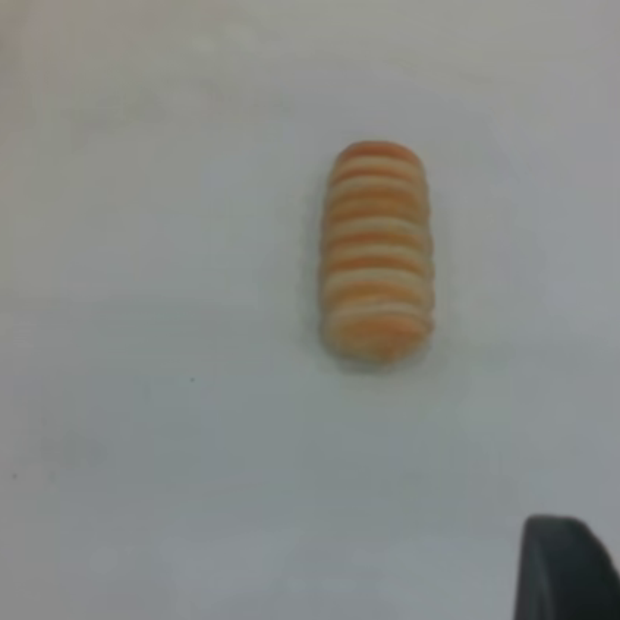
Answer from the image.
From the viewpoint of this photo, the bread seen at [378, 249] is 479mm away.
The real width of the bread seen at [378, 249] is roughly 62mm.
